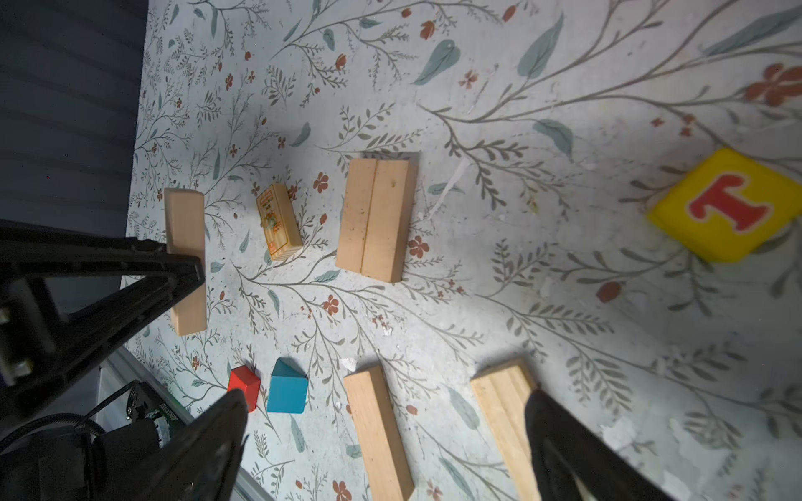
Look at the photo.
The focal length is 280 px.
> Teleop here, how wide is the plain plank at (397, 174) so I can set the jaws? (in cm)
I'd say 2.7 cm.
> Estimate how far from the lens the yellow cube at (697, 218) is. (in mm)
About 104 mm from the camera.
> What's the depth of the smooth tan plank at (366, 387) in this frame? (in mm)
188 mm.
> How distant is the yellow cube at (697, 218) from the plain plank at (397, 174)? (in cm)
About 13.8 cm.
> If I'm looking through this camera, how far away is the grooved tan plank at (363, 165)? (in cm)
The camera is 19.5 cm from the grooved tan plank at (363, 165).
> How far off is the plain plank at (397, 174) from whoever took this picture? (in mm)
The camera is 181 mm from the plain plank at (397, 174).
